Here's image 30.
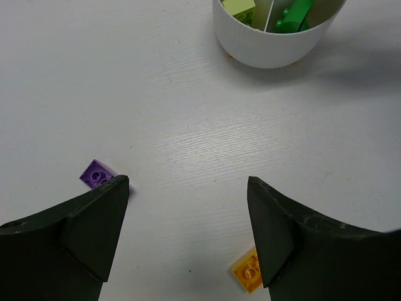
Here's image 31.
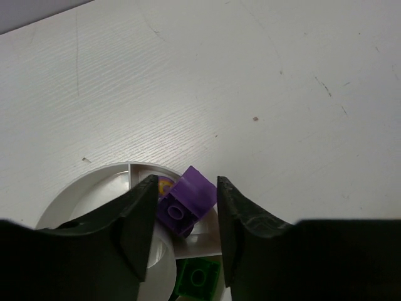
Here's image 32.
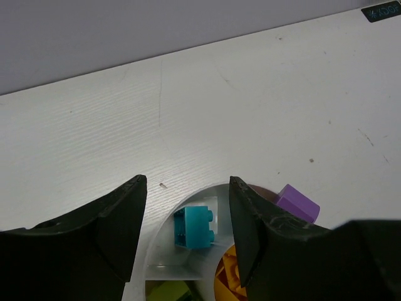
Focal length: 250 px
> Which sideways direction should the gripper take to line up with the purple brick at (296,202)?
Right
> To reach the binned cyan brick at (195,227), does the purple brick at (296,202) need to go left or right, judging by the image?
Left
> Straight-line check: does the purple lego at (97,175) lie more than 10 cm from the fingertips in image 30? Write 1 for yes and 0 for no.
1
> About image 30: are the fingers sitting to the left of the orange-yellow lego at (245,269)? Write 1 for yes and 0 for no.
1
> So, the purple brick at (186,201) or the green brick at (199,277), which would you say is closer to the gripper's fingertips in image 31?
The purple brick
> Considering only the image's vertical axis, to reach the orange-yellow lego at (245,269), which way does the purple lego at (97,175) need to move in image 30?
Down
